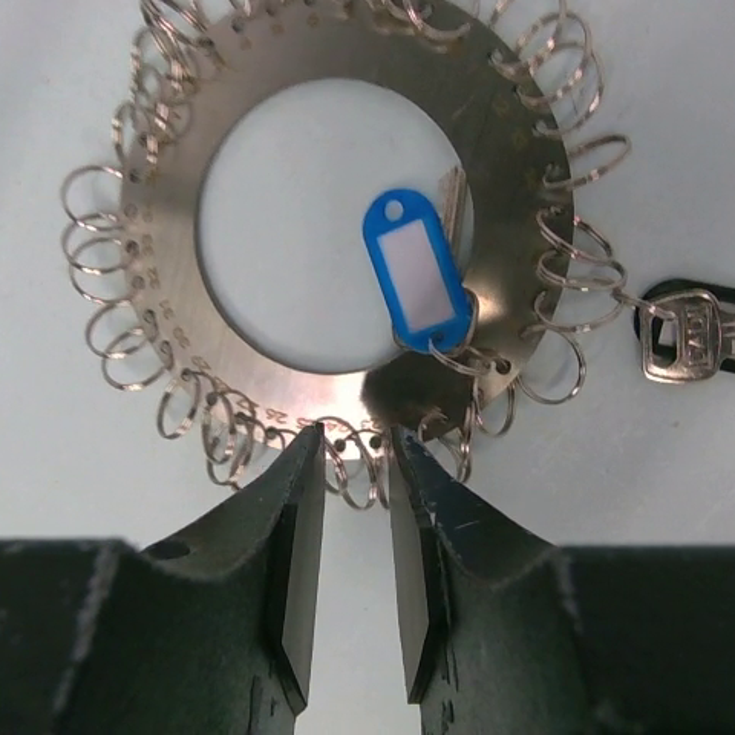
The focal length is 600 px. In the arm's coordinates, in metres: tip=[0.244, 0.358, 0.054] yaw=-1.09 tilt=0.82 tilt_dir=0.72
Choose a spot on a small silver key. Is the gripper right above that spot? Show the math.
Small silver key: pixel (712, 336)
Spot straight below the gripper: (384, 417)
Error right in the picture: about 0.089 m
Error up in the picture: about 0.024 m
Picture right, in the arm's axes = (cos(yaw), sin(yaw)) = (cos(-1.09), sin(-1.09)) = (0.462, -0.887)
Picture up, in the arm's axes = (-sin(yaw), cos(yaw)) = (0.887, 0.462)
Move = error right * picture right + error up * picture up = 0.089 * (0.462, -0.887) + 0.024 * (0.887, 0.462) = (0.062, -0.068) m
New position = tip + move = (0.244, 0.358) + (0.062, -0.068) = (0.306, 0.290) m
Distance to move = sqrt(0.062^2 + (-0.068)^2) = 0.092 m
Lined up (within 0.02 m)? 0.092 >= 0.02, so no
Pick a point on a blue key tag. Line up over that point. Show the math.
Blue key tag: pixel (417, 271)
Spot straight below the gripper: (384, 417)
Error right in the picture: about 0.011 m
Error up in the picture: about 0.043 m
Picture right, in the arm's axes = (cos(yaw), sin(yaw)) = (cos(-1.09), sin(-1.09)) = (0.462, -0.887)
Picture up, in the arm's axes = (-sin(yaw), cos(yaw)) = (0.887, 0.462)
Move = error right * picture right + error up * picture up = 0.011 * (0.462, -0.887) + 0.043 * (0.887, 0.462) = (0.043, 0.010) m
New position = tip + move = (0.244, 0.358) + (0.043, 0.010) = (0.287, 0.368) m
Distance to move = sqrt(0.043^2 + 0.010^2) = 0.044 m
Lined up to begin with (within 0.02 m)? 0.044 >= 0.02, so no
